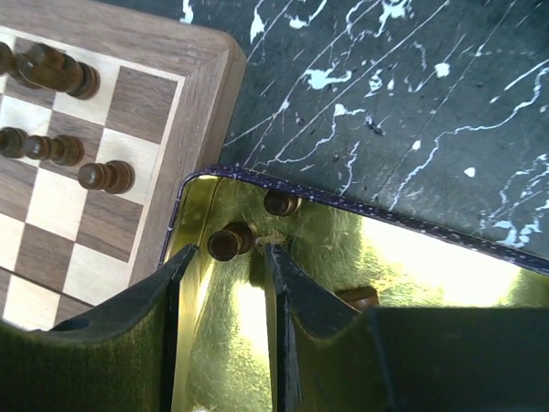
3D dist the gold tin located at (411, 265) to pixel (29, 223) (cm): 19.1
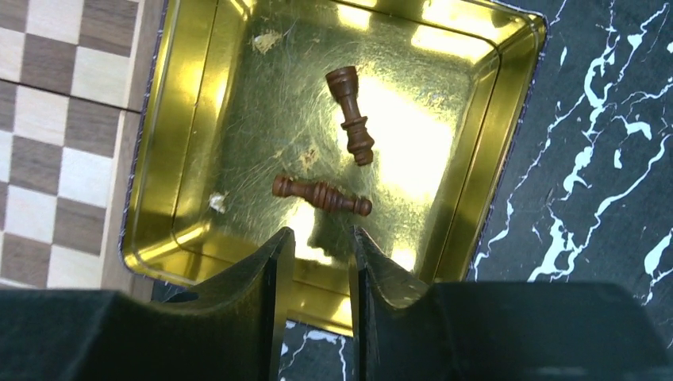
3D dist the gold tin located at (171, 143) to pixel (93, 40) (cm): 7.3
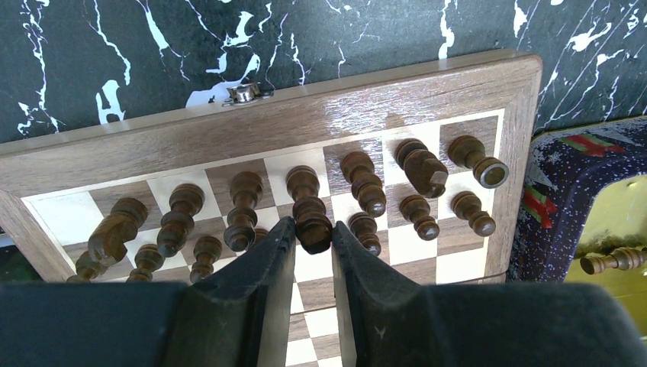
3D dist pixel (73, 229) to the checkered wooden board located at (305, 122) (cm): 13.9
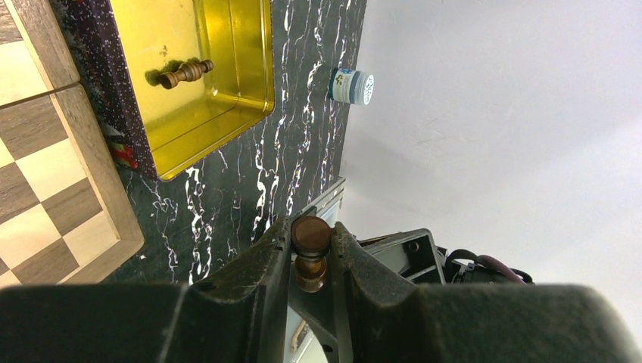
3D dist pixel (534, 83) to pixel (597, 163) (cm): 20.4
